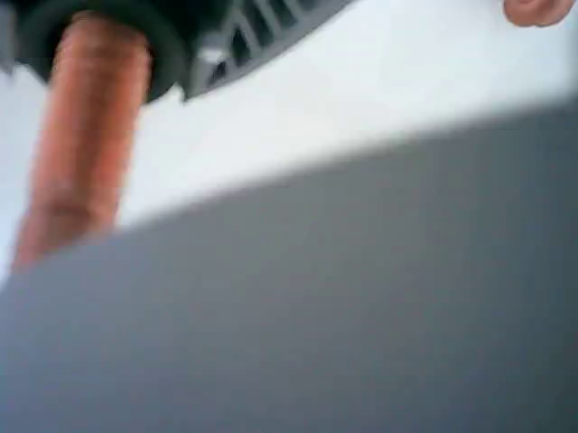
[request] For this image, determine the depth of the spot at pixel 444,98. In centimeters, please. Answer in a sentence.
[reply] Measured from the camera, the spot at pixel 444,98 is 31.0 centimeters away.
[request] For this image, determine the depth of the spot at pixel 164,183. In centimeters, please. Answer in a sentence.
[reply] Measured from the camera, the spot at pixel 164,183 is 33.5 centimeters away.
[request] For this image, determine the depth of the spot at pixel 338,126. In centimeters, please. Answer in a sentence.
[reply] Measured from the camera, the spot at pixel 338,126 is 31.7 centimeters away.
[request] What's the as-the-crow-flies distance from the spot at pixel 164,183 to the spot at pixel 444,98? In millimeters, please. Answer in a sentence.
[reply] Taking depth into account, the spot at pixel 164,183 and the spot at pixel 444,98 are 228 millimeters apart.
